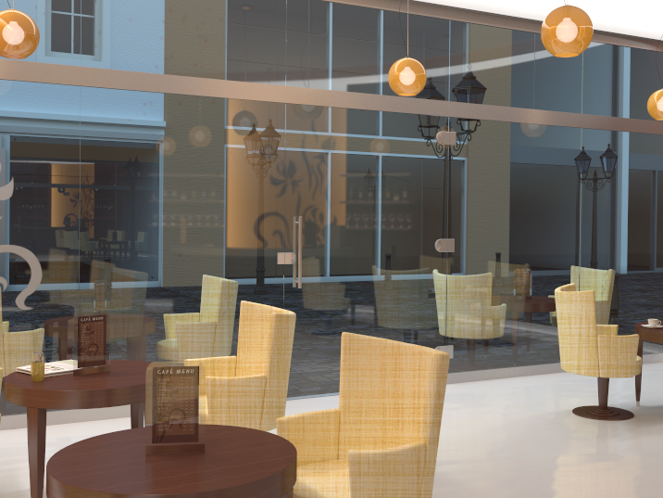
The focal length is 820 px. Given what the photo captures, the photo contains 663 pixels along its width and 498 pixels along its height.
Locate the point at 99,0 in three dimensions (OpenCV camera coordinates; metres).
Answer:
(-1.73, -1.86, 6.21)

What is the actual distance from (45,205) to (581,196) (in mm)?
5173

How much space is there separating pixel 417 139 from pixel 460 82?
74cm

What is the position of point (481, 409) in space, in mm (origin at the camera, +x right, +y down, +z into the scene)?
(1219, 1304, 6663)

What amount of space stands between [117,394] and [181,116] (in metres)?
2.91

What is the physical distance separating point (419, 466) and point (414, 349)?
23.2 inches

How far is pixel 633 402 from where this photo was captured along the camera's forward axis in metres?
6.93

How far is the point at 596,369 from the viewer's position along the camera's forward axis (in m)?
6.21

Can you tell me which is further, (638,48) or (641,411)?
(638,48)

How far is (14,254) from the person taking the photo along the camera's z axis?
6024 millimetres

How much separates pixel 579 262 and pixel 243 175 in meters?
3.71

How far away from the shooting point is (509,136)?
7902mm

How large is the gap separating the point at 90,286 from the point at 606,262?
5219 millimetres

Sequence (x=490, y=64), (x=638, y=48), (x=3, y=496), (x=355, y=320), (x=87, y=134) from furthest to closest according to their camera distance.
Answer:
(x=638, y=48), (x=490, y=64), (x=355, y=320), (x=87, y=134), (x=3, y=496)

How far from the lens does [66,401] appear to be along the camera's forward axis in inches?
162

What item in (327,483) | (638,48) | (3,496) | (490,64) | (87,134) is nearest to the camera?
(327,483)

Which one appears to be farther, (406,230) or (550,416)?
(406,230)

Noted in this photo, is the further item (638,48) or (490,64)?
(638,48)

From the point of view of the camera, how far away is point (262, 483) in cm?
274

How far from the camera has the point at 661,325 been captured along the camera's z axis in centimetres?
676

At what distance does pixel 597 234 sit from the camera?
844 centimetres

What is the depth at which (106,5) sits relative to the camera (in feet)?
20.4

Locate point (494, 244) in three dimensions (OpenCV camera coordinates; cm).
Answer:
(157, -4, 787)
